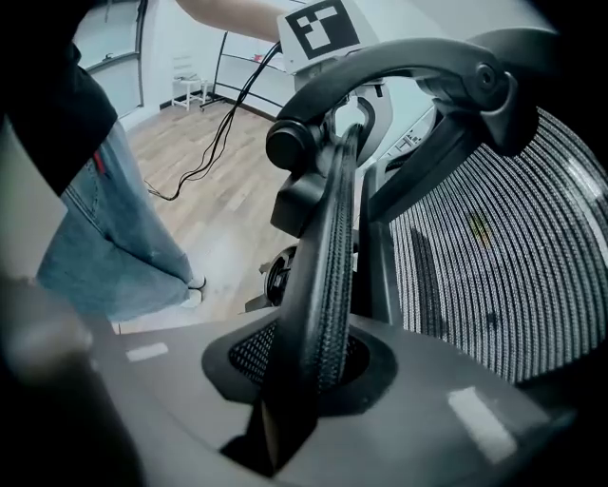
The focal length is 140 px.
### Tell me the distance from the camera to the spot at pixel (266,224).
1.19 m

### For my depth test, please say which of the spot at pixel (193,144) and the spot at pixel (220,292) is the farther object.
the spot at pixel (193,144)

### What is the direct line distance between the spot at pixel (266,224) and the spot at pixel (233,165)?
0.76 m

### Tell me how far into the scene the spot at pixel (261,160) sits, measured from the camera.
1.49 m

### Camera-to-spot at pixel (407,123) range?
1.38 m

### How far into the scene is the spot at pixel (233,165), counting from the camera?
1.29 m

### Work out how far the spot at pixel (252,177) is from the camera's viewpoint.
1.33 m

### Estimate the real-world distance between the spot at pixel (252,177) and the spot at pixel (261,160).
0.33 m

